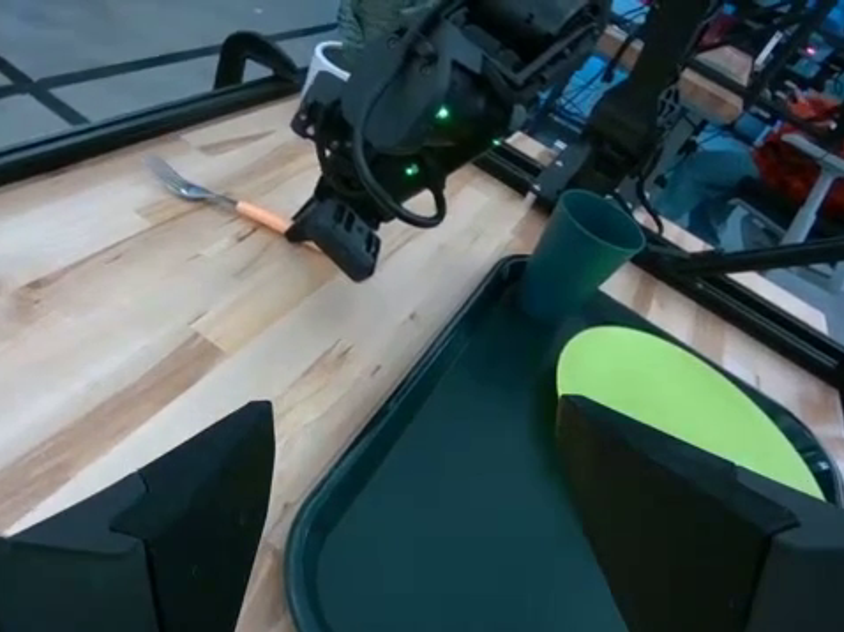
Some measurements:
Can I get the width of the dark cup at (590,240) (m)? 0.065 metres
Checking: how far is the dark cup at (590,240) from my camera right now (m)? 0.469 metres
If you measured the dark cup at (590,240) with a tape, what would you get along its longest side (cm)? 12.3 centimetres
